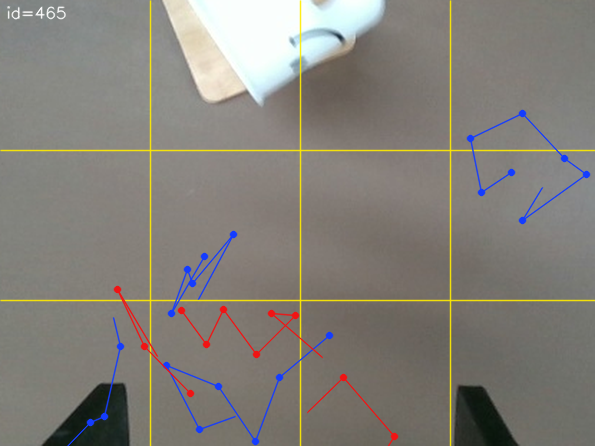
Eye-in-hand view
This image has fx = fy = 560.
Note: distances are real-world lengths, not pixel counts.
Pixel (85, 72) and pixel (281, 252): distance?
Around 26.1 centimeters.
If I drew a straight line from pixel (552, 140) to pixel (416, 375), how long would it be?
Around 28.8 centimeters.
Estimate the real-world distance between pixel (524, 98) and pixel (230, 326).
Around 38.5 centimeters.
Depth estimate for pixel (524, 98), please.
Around 55.5 centimeters.
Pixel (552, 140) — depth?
Around 56.2 centimeters.
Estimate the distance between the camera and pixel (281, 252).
Around 57.6 centimeters.
